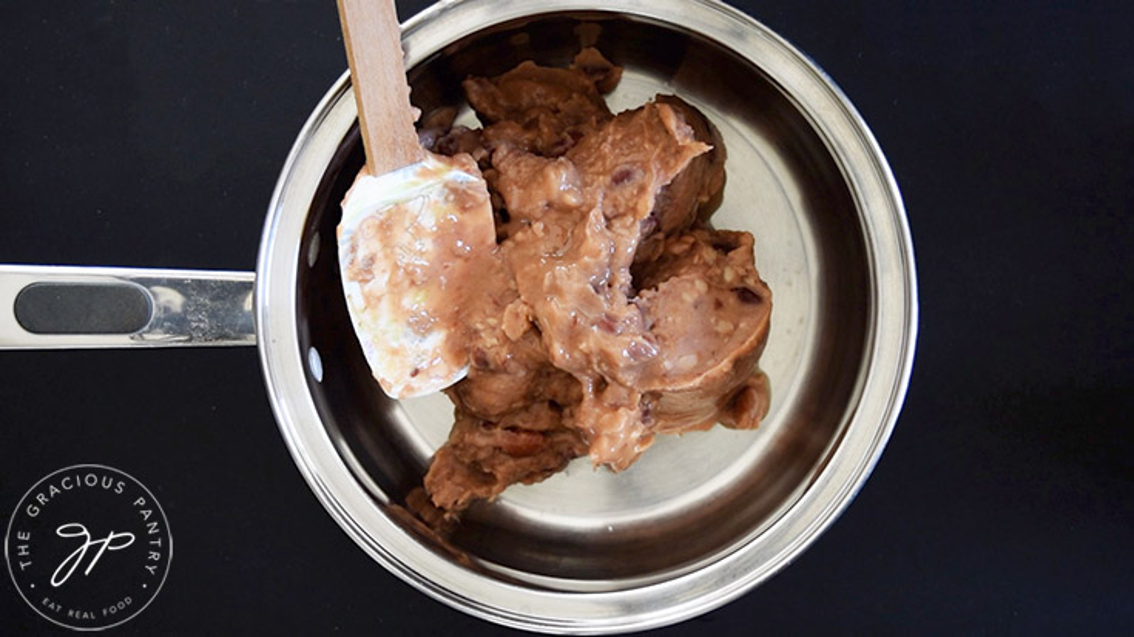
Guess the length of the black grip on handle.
roughly 0.043 metres
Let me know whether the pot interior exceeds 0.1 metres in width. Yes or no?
yes
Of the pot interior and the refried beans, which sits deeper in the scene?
the pot interior
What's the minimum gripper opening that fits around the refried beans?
roughly 0.121 metres
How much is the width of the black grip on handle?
roughly 0.015 metres
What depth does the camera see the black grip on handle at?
roughly 0.509 metres
